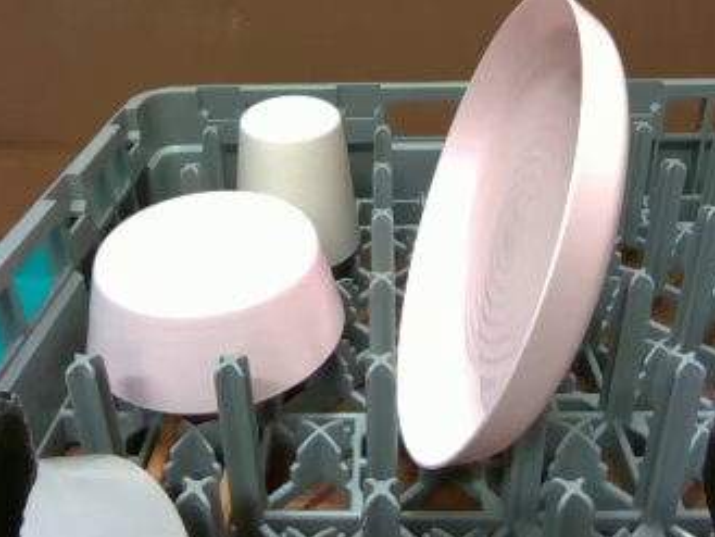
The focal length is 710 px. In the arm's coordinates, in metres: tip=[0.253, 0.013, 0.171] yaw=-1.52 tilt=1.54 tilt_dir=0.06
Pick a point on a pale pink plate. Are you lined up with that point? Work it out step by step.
Pale pink plate: pixel (513, 222)
Spot straight below the gripper: below the picture
Error right in the picture ≈ 0.059 m
Error up in the picture ≈ 0.186 m
Picture right, in the arm's axes = (cos(yaw), sin(yaw)) = (cos(-1.52), sin(-1.52)) = (0.051, -0.999)
Picture up, in the arm's axes = (-sin(yaw), cos(yaw)) = (0.999, 0.051)
Move = error right × picture right + error up × picture up = 0.059 × (0.051, -0.999) + 0.186 × (0.999, 0.051) = (0.189, -0.049) m
Target = tip + move = (0.253, 0.013) + (0.189, -0.049) = (0.442, -0.036) m
Length of the move = √(0.189² + (-0.049)²) = 0.195 m
Lined up (within 0.02 m)? 0.195 ≥ 0.02, so no
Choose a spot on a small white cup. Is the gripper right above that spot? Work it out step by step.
Small white cup: pixel (296, 144)
Spot straight below the gripper: below the picture
Error right in the picture ≈ -0.040 m
Error up in the picture ≈ 0.271 m
Picture right, in the arm's axes = (cos(yaw), sin(yaw)) = (cos(-1.52), sin(-1.52)) = (0.051, -0.999)
Picture up, in the arm's axes = (-sin(yaw), cos(yaw)) = (0.999, 0.051)
Move = error right × picture right + error up × picture up = -0.040 × (0.051, -0.999) + 0.271 × (0.999, 0.051) = (0.269, 0.054) m
Target = tip + move = (0.253, 0.013) + (0.269, 0.054) = (0.522, 0.067) m
Length of the move = √(0.269² + 0.054²) = 0.274 m
Lined up (within 0.02 m)? 0.274 ≥ 0.02, so no
